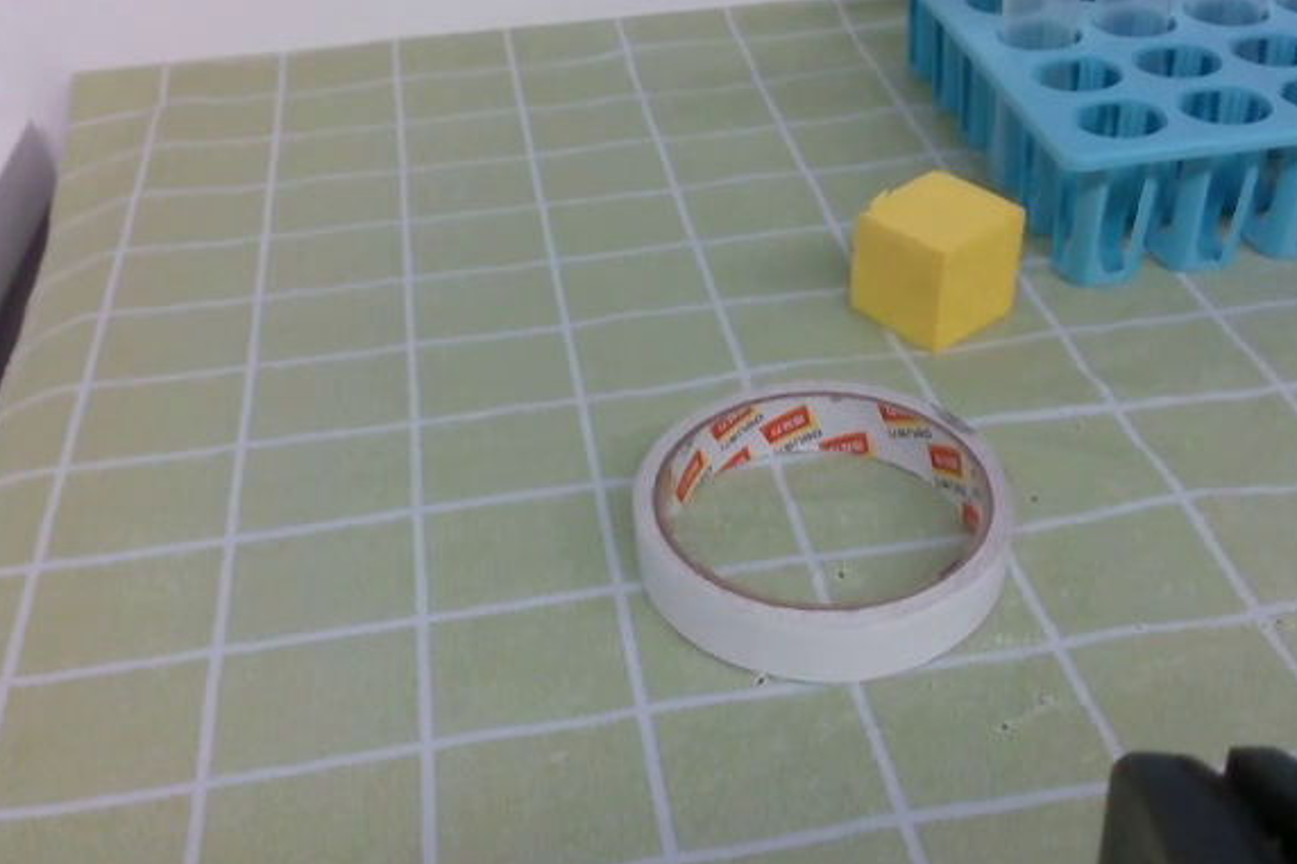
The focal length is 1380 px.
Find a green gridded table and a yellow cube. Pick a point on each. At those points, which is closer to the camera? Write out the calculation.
Green gridded table: at (295, 627), depth ≈ 33.6 cm
Yellow cube: at (933, 257), depth ≈ 39.4 cm
Depths: 33.6 < 39.4
Answer: green gridded table
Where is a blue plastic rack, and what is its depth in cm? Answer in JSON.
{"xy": [1177, 148], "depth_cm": 39.9}
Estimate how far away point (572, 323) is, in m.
0.436
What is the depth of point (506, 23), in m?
0.618
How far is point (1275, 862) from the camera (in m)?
0.093
